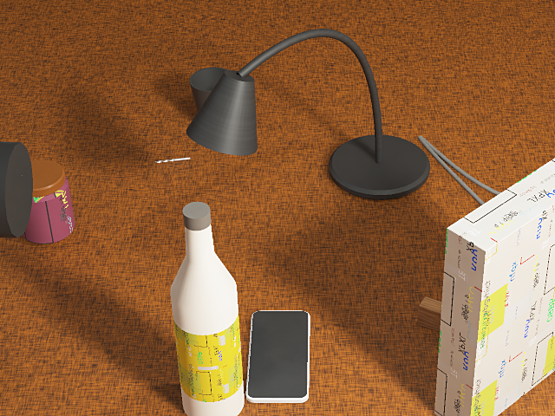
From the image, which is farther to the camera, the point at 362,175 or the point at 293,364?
the point at 362,175

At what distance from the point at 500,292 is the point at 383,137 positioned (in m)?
0.616

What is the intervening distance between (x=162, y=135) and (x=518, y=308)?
0.776 meters

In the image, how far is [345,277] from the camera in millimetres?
1732

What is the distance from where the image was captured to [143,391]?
1.576 m

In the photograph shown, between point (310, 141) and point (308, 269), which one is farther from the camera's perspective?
point (310, 141)

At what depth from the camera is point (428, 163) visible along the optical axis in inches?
75.17

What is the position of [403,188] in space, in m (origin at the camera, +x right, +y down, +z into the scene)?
(0.186, -0.029, 1.860)

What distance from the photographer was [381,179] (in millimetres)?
1875

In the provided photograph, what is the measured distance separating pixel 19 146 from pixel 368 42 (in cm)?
110.0

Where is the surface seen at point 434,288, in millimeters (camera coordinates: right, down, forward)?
(212, 109, 1710)

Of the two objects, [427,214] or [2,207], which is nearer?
[2,207]

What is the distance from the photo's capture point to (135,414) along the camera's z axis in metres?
1.545

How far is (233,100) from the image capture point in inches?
63.21

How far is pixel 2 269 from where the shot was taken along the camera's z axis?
1.768 metres

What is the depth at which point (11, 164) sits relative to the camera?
1.203 metres

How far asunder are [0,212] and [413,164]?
85.3 centimetres

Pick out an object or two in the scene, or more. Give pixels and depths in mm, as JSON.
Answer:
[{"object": "bottle", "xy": [206, 323], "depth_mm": 1425}, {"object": "phone", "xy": [278, 357], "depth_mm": 1603}]
